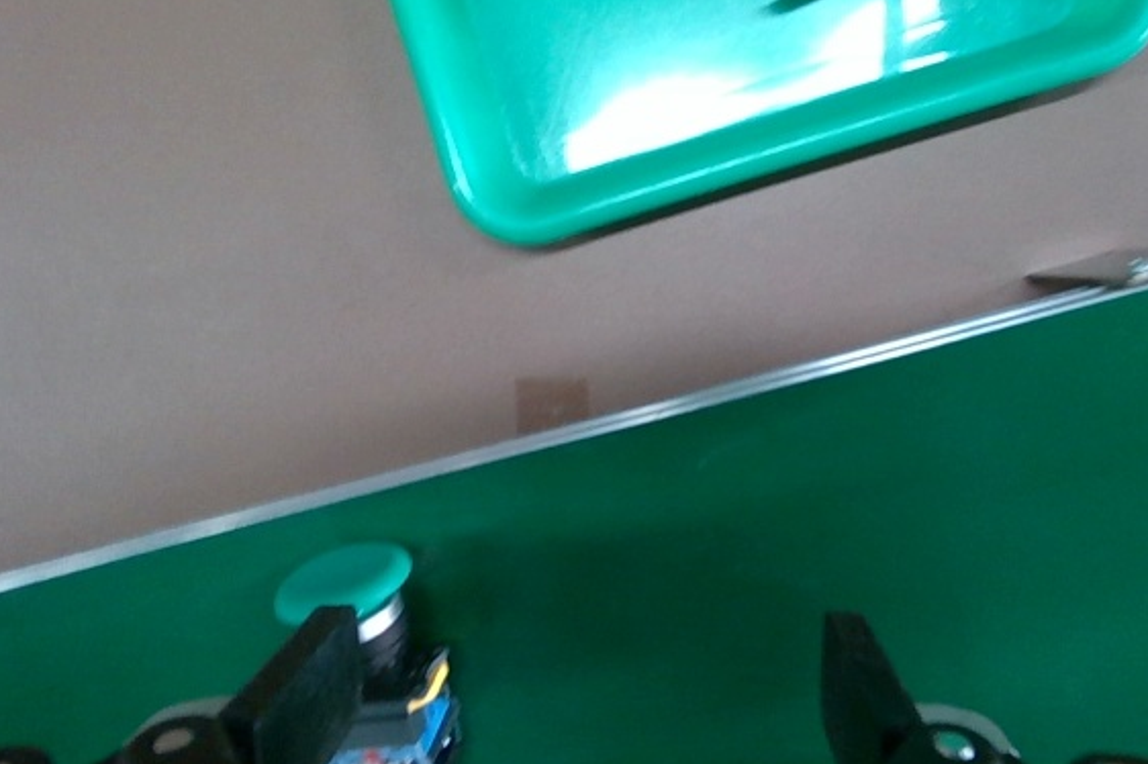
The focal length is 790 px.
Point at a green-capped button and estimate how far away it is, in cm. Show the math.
Location: (366, 575)
Endpoints: (278, 591), (408, 575)
Apparent size = √((408 - 278)² + (591 - 575)²) = 131 px
True size ≈ 3.9 cm
Distance = focal length × true size / apparent size = 790 × 3.9 / 131 = 23.5 cm
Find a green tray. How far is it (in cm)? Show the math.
Location: (615, 66)
Endpoints: (407, 48), (1138, 48)
Apparent size = 1138 - 407 = 731 px
True size ≈ 24.7 cm
Distance = focal length × true size / apparent size = 790 × 24.7 / 731 = 26.7 cm
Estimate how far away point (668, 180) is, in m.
0.28
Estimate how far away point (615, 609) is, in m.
0.25
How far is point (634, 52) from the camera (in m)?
0.29
